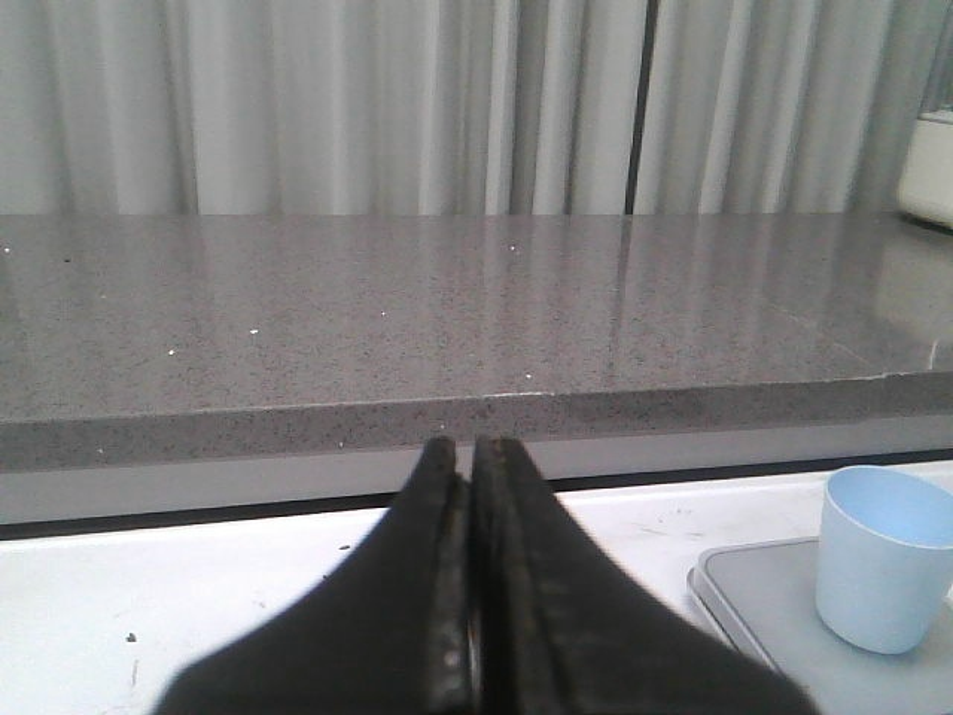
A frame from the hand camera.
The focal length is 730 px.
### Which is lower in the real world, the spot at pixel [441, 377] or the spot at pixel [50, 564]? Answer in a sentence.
Of the spot at pixel [441, 377] and the spot at pixel [50, 564], the spot at pixel [50, 564] is lower.

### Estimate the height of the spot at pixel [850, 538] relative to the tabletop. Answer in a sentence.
Relative to the tabletop, the height of the spot at pixel [850, 538] is 11.0 centimetres.

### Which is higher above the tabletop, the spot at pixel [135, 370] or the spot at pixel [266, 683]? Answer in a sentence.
The one that's higher is the spot at pixel [266, 683].

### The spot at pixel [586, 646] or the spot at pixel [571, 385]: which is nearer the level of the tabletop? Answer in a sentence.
Of the spot at pixel [586, 646] and the spot at pixel [571, 385], the spot at pixel [571, 385] is lower.

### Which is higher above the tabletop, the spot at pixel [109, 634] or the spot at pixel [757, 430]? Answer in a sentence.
Of the spot at pixel [109, 634] and the spot at pixel [757, 430], the spot at pixel [757, 430] is higher.

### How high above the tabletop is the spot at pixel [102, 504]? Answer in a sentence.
Relative to the tabletop, the height of the spot at pixel [102, 504] is 1.8 centimetres.

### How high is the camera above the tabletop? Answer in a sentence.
The lens's height over the tabletop is 35.3 centimetres.

